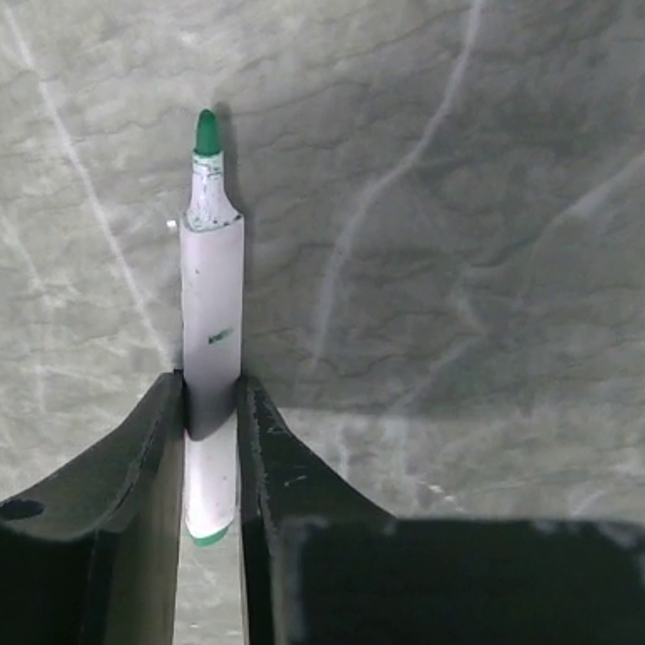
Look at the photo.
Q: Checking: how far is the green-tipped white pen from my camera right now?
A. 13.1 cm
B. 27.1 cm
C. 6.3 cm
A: A. 13.1 cm
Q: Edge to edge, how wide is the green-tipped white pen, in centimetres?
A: 1.2 cm
